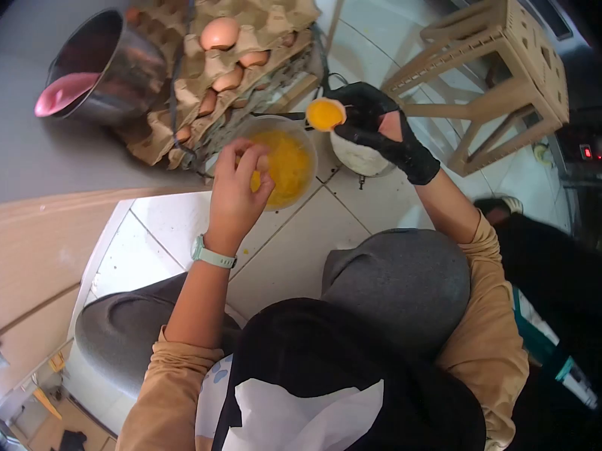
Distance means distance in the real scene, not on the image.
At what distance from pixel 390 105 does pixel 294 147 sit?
253 millimetres

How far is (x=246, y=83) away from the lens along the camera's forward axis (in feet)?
0.883

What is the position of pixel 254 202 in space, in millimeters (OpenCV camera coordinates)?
(-58, -28, 284)

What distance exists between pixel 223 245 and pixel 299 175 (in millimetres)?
237

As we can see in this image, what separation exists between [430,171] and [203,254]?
0.296 m

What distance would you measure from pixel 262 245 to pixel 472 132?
55.6 centimetres

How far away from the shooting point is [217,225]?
0.873 ft

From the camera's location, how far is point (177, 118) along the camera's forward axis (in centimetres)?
23.4

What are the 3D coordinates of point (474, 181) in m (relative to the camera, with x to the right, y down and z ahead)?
(0.523, -0.132, 0.546)

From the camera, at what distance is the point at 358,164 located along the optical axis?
19.56 inches

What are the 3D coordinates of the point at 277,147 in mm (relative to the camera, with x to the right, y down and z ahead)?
(-46, -160, 455)

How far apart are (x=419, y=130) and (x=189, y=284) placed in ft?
2.047

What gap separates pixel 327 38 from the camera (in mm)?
275

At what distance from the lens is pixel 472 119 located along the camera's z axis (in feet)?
1.093

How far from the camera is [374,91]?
0.733 feet

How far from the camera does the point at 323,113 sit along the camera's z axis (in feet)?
0.784

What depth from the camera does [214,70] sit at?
21.9cm

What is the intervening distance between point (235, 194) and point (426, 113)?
0.453 m
